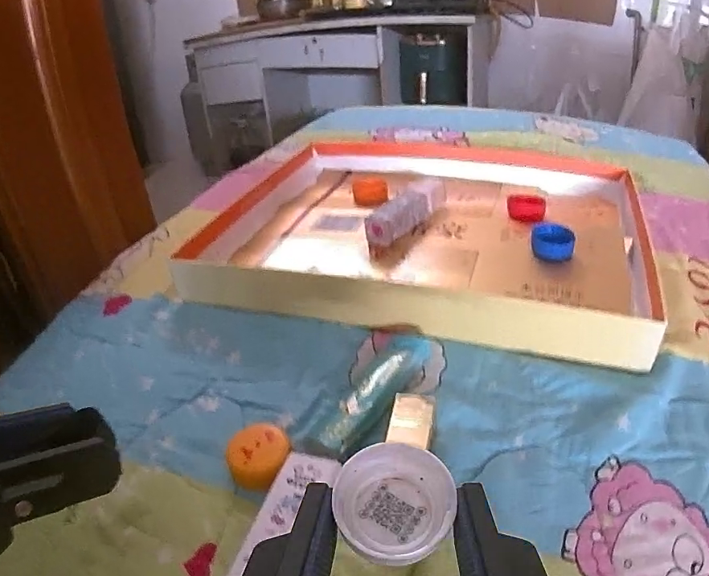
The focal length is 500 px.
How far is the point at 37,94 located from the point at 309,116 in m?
1.973

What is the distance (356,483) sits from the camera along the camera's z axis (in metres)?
0.115

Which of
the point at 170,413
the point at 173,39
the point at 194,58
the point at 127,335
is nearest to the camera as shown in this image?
the point at 170,413

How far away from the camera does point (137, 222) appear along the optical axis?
1.403 ft

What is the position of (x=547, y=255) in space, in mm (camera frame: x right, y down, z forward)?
(124, -24, 307)

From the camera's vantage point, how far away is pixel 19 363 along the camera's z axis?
0.296 meters

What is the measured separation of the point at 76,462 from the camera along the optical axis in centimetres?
13.0

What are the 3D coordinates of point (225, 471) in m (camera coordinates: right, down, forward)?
(-0.060, 0.081, 0.209)

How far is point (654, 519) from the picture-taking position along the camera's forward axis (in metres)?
0.157

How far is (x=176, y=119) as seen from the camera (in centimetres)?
273.2

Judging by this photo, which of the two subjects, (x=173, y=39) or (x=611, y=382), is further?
(x=173, y=39)

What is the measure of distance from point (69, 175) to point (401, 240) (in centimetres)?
27.3

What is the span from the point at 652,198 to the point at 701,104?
1238 millimetres

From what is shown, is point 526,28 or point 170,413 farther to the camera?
point 526,28

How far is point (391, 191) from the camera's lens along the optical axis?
0.432 m

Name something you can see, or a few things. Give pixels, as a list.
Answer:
- clear round lid (395, 516)

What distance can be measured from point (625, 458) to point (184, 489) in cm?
19.9

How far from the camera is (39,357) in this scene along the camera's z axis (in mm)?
297
